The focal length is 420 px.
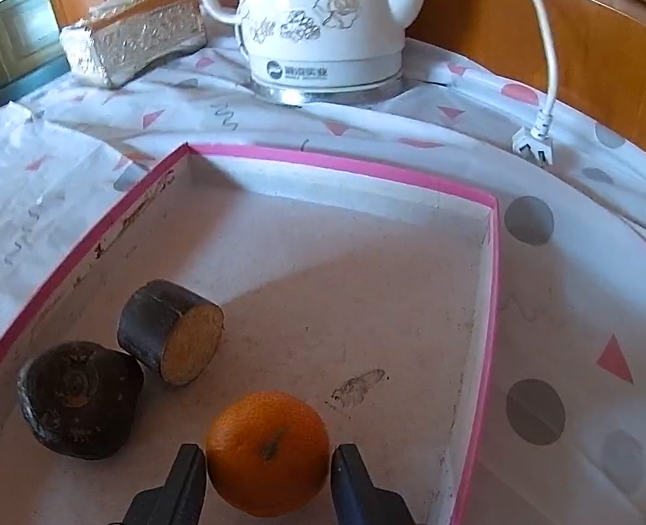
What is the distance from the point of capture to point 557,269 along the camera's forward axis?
206 millimetres

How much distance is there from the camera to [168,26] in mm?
457

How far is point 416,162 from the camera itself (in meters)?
0.237

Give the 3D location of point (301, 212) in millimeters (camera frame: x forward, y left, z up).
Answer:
(230, 11, 27)

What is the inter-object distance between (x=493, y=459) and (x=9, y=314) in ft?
0.819

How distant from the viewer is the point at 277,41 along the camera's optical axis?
1.031 feet

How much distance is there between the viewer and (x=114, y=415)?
0.125 metres

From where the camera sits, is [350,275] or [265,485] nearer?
[265,485]

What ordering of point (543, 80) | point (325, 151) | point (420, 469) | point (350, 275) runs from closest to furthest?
point (420, 469) < point (350, 275) < point (325, 151) < point (543, 80)

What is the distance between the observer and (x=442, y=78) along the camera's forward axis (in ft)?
1.230

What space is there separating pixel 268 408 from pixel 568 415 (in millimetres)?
129

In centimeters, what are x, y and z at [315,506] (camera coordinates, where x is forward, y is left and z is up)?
(12.1, 0.1, -8.0)

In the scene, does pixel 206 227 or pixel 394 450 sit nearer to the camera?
pixel 394 450

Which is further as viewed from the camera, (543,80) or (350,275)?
(543,80)

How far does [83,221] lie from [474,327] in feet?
0.784

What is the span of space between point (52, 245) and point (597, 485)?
320 mm

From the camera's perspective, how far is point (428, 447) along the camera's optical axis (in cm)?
13.7

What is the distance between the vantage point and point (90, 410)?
0.122 meters

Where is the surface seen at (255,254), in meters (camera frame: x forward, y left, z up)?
(0.207, 0.033, 0.004)

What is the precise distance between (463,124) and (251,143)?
17.5 centimetres

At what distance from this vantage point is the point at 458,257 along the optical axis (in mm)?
205

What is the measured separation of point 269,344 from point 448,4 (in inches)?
15.06

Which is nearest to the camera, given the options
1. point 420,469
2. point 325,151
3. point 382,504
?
point 382,504
